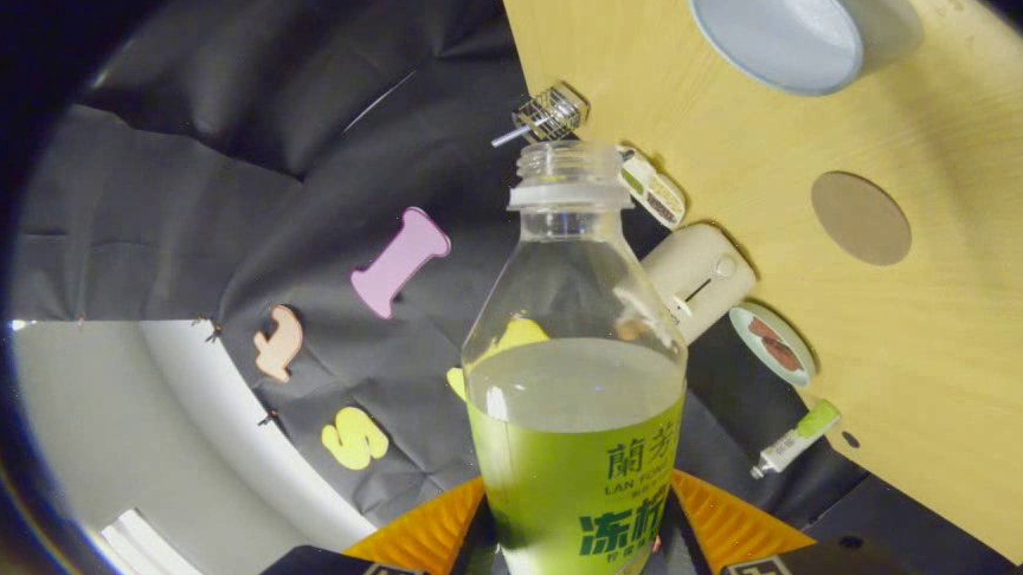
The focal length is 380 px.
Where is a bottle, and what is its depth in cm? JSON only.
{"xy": [576, 353], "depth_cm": 8.7}
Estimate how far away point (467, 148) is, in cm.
74.6
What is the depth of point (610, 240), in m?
0.10
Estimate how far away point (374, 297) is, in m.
0.84
